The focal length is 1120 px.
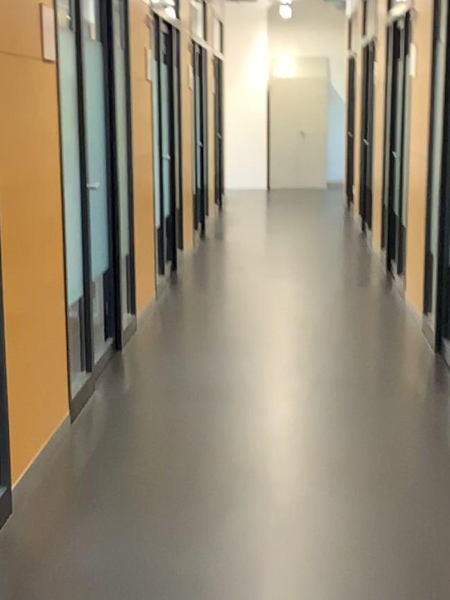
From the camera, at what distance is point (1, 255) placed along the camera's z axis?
3.79 metres

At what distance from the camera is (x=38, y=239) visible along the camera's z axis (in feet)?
13.3

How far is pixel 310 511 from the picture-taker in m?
3.87

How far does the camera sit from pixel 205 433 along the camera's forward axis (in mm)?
4763

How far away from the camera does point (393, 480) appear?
420 centimetres

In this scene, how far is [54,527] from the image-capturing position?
3.77 metres
